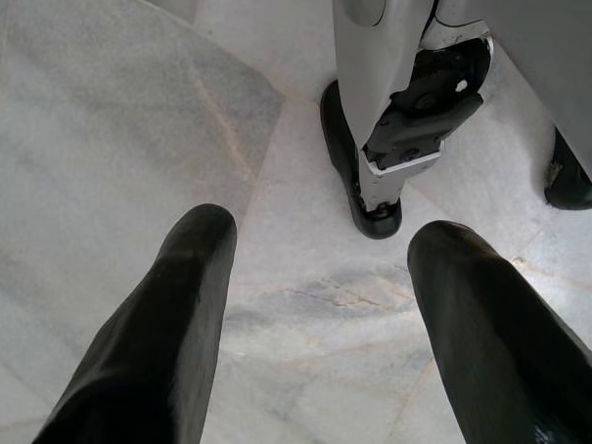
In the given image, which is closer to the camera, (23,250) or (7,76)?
(7,76)

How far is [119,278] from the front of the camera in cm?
56.6

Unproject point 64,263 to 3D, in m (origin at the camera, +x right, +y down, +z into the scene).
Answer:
(-0.329, 0.059, 0.560)

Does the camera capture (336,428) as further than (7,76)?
Yes

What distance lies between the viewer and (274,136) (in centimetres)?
50.8

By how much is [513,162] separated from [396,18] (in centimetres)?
43.0

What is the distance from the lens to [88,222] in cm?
54.4

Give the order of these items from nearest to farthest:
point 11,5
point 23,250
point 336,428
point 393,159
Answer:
1. point 393,159
2. point 11,5
3. point 23,250
4. point 336,428

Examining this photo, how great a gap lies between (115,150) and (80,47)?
130 millimetres

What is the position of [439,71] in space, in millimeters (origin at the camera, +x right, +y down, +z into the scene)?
(78, -82, 213)

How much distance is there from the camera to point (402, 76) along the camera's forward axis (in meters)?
0.196

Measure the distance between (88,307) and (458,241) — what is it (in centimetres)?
60.9

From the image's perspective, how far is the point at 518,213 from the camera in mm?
536

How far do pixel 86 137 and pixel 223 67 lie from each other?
0.202 meters

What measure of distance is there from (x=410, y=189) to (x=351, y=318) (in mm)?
203

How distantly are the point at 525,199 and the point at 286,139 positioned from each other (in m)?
0.332

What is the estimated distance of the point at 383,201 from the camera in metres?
0.446

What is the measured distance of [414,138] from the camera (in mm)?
262

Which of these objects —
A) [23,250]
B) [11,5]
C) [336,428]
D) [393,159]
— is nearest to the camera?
[393,159]

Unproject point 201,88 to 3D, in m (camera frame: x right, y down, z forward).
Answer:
(-0.118, -0.167, 0.493)

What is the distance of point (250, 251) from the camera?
55.2 cm

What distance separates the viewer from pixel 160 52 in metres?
0.483

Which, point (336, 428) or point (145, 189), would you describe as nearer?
point (145, 189)
